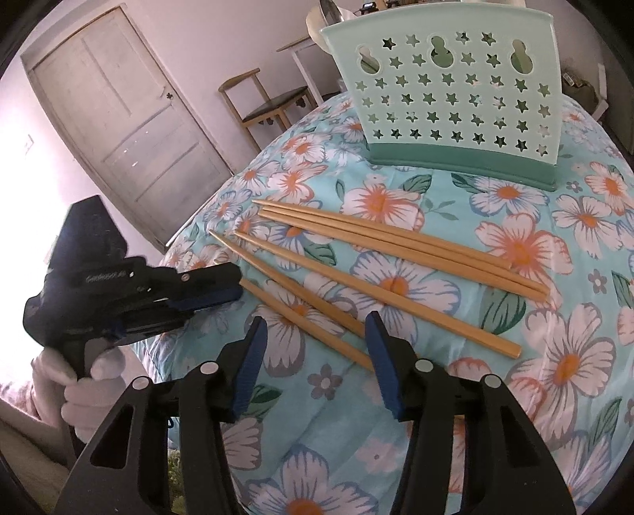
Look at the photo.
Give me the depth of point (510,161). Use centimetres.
13.1 cm
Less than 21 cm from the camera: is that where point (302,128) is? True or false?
false
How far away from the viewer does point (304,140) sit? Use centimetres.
28.3 cm
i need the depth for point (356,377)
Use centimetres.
10.7 cm
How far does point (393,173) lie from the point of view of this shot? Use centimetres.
19.4 cm
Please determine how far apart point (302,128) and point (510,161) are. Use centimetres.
30.1 cm
